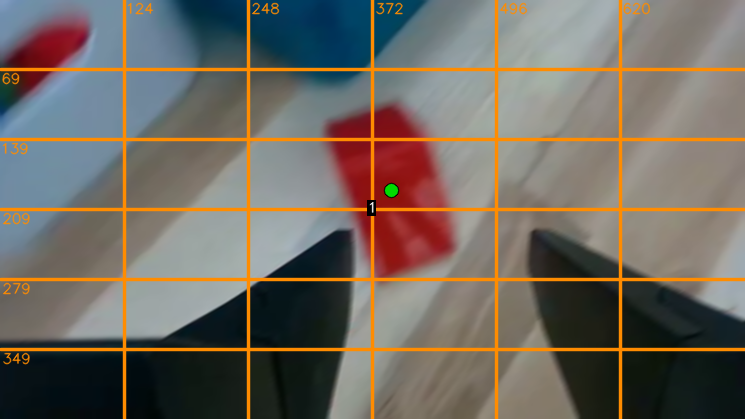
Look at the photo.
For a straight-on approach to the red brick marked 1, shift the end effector 1.5 cm to the left and 0.0 cm up.
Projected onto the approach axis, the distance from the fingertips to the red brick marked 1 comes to 3.9 cm.
